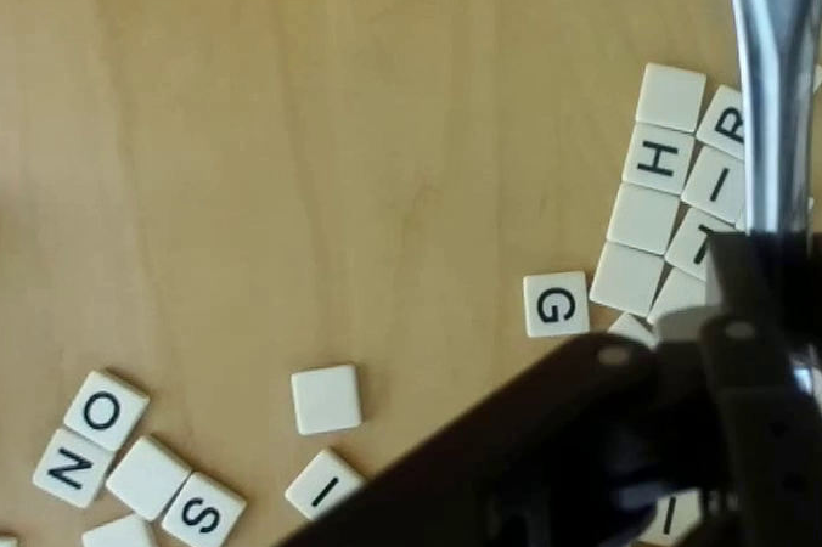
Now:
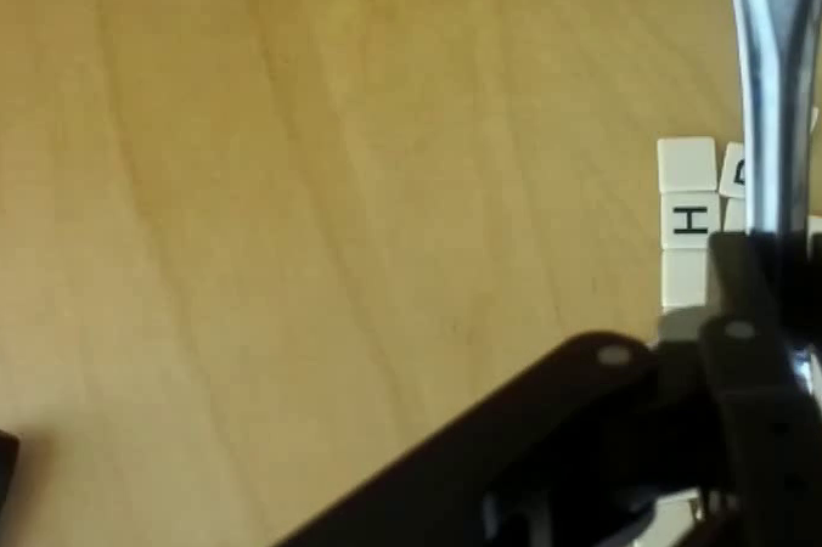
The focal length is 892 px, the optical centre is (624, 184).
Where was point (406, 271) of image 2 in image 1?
[357, 137]
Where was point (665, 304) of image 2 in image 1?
[610, 241]
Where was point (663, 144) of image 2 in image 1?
[651, 69]
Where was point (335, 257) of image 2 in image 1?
[288, 104]
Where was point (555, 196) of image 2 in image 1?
[525, 96]
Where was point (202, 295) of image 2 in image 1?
[148, 111]
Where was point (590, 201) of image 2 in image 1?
[561, 110]
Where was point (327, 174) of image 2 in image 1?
[297, 14]
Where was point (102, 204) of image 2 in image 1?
out of view
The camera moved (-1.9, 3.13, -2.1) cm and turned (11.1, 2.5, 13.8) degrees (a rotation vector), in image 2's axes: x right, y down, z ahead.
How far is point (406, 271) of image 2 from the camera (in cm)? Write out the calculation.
Match in image 1: (357, 137)
Lens distortion: small
Without the rotation = (357, 137) rotated by (-11.1, -2.5, -13.8) degrees = (327, 382)
Shift in y = 382 - 271 = 111 px
Pixels from centre = 382 - 184 = 198 px
Depth = (focal length * move down - pixels from centre * move ahead) / shift = (892 * 3.13 - 198 * (-2.1)) / 111 = (2791.96 - (-415.8)) / 111 = 3207.76 / 111 = 28.9 cm
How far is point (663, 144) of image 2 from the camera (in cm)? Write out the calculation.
Match in image 1: (651, 69)
Lens distortion: small
Without the rotation = (651, 69) rotated by (-11.1, -2.5, -13.8) degrees = (605, 242)
Shift in y = 242 - 144 = 98 px
Pixels from centre = 242 - 184 = 58 px
Depth = (focal length * move down - pixels from centre * move ahead) / shift = (892 * 3.13 - 58 * (-2.1)) / 98 = (2791.96 - (-121.8)) / 98 = 2913.76 / 98 = 29.7 cm
